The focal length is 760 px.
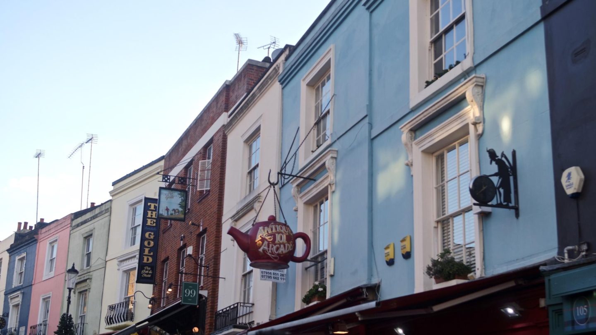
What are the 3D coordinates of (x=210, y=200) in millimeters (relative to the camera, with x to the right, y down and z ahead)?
(-2286, 866, 19750)

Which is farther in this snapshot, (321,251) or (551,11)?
(321,251)

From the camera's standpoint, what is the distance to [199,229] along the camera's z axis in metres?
20.3

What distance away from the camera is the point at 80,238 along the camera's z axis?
30.2 meters

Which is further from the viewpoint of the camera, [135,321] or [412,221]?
[135,321]

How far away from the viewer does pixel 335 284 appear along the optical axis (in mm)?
12164

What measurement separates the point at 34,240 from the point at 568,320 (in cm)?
3073

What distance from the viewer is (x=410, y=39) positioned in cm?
1105

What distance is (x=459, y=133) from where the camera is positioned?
376 inches

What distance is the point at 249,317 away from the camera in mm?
15883

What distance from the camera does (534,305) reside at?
7793 mm

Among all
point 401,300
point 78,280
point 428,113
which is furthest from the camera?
point 78,280

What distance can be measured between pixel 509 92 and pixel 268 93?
29.9ft

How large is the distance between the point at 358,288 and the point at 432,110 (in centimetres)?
281

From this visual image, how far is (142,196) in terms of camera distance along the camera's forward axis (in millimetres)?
26500

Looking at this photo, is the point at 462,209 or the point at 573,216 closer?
the point at 573,216

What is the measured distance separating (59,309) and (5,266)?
915 cm

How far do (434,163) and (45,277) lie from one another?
2551 cm

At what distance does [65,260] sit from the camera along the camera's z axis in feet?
101

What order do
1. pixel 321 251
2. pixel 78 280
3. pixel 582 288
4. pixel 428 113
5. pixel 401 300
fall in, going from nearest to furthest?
1. pixel 582 288
2. pixel 401 300
3. pixel 428 113
4. pixel 321 251
5. pixel 78 280

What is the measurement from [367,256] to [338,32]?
4684mm

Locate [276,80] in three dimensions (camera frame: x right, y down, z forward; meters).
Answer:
(-0.48, -1.92, 16.73)

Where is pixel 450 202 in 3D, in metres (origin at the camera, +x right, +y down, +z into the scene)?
(1.96, 0.45, 9.74)
